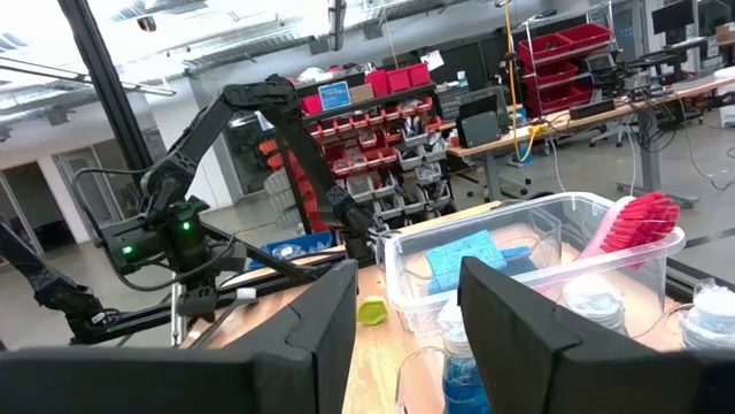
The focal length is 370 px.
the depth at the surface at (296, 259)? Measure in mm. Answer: Its depth is about 914 mm.
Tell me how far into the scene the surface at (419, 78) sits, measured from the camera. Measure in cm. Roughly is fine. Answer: The camera is 234 cm from the surface at (419, 78).
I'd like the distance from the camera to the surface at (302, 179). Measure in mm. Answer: Roughly 2818 mm.
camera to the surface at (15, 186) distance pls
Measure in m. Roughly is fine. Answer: About 4.57 m from the camera.
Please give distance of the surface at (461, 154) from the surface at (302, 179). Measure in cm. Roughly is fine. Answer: It's about 119 cm.
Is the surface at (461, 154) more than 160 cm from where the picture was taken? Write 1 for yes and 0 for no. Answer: 1
